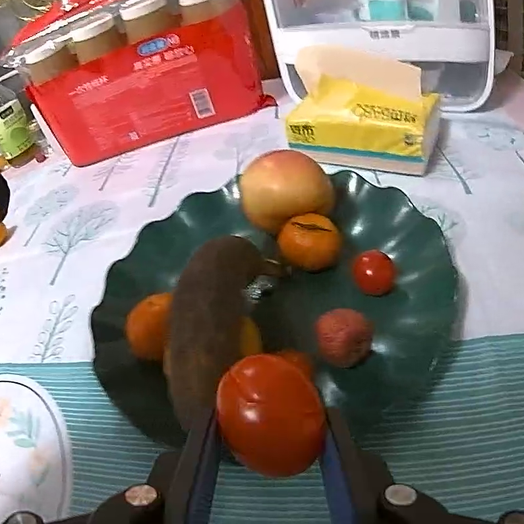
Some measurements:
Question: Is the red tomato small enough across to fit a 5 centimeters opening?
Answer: yep

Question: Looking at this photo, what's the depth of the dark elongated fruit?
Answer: The camera is 17.0 centimeters from the dark elongated fruit.

